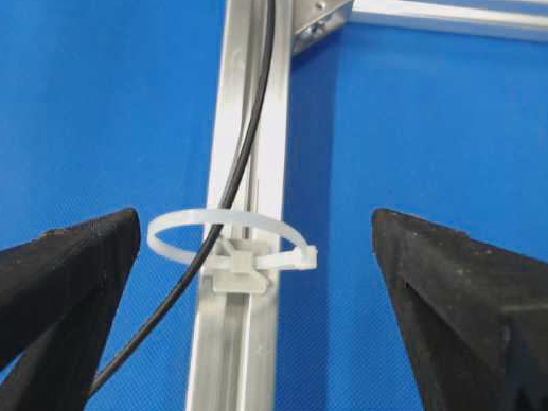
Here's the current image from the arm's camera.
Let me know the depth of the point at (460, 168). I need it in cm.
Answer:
Along the camera's viewing axis, the point at (460, 168) is 31.1 centimetres out.
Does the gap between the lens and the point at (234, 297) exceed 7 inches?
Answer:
yep
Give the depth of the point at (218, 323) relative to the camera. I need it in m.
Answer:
The camera sees the point at (218, 323) at a depth of 0.242 metres.
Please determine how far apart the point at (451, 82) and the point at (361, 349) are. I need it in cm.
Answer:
The segment joining the point at (451, 82) and the point at (361, 349) has a length of 14.0 centimetres.
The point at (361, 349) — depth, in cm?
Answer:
The depth of the point at (361, 349) is 27.1 centimetres.
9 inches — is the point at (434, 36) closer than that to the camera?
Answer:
nope
